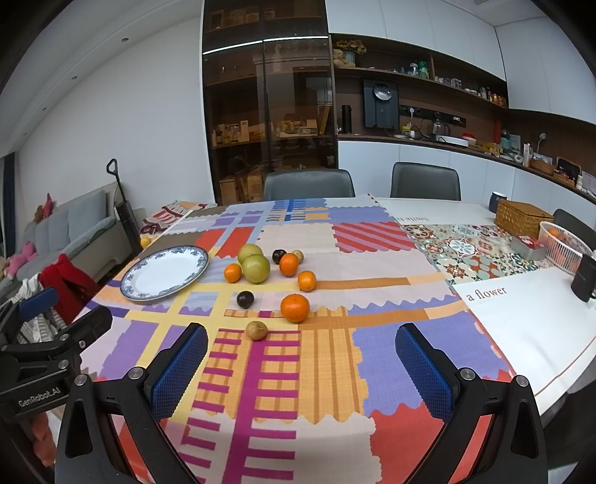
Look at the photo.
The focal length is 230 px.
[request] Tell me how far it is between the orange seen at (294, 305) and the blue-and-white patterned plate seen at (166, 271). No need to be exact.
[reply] Approximately 32 cm
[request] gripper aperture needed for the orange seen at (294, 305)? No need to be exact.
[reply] Approximately 4 cm
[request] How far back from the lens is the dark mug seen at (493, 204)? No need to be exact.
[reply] Approximately 71 cm
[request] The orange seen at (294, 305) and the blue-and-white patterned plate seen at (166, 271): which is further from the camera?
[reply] The blue-and-white patterned plate
